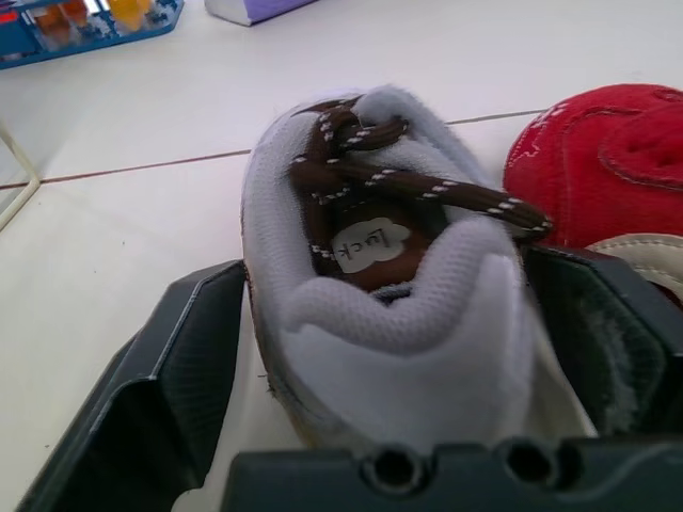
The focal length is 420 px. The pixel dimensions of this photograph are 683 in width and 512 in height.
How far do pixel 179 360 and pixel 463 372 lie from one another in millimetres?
45

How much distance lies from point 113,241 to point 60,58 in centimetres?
29.0

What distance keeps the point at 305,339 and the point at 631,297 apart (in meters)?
0.052

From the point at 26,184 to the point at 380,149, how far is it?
7.46 inches

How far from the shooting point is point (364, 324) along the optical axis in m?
0.068

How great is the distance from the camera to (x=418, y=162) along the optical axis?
92mm

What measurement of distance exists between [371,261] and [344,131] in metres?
0.032

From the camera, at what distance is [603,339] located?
0.068 meters

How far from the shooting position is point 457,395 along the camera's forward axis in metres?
0.065

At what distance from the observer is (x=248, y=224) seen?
9.2 cm

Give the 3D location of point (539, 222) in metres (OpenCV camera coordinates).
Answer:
(0.038, -0.006, 0.081)

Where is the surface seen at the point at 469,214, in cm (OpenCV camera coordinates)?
(2.5, -0.7, 8.1)

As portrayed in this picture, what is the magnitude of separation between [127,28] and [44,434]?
362 millimetres

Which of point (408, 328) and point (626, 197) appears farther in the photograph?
point (626, 197)

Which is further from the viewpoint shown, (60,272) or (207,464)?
(60,272)

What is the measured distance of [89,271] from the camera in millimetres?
146

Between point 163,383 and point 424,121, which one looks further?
point 424,121

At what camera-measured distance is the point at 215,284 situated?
0.271ft

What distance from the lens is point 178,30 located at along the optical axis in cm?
34.2

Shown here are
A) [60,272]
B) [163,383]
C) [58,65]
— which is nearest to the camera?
[163,383]

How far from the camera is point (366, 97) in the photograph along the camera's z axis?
10.0 centimetres

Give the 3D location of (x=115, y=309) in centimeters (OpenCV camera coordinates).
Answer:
(-7.3, 1.8, 13.2)

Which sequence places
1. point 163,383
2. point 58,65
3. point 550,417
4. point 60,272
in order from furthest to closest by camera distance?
point 58,65 → point 60,272 → point 550,417 → point 163,383
